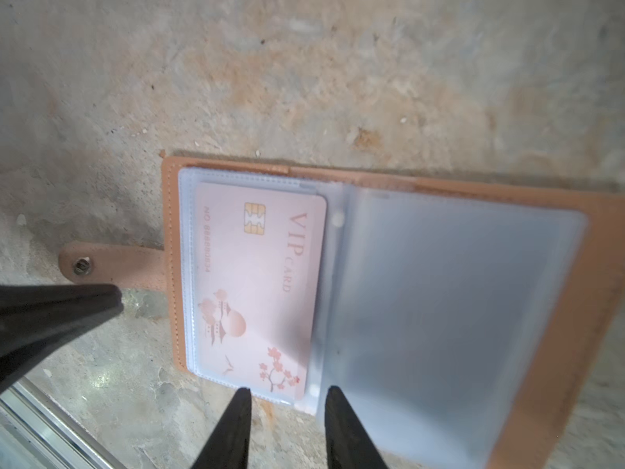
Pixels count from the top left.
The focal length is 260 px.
1. Determine whether pixel (0, 212) is positioned farther from the camera than the blue-grey sleeves located at (449, 305). (Y/N)
Y
2. Distance between pixel (0, 212) and pixel (411, 443) please
26.2cm
3. For this image, determine the depth of the pink VIP card located at (259, 280).
11.4cm
4. Pixel (286, 381) is how far from the camera?
12.3cm
5. Which of the two, pixel (226, 450) or pixel (336, 58), is further from the camera?
pixel (336, 58)
6. Along the viewing direction, how far away is pixel (411, 443)?
11.4cm
7. Which one is more distant from the lens: pixel (314, 59) or pixel (39, 422)?
pixel (39, 422)
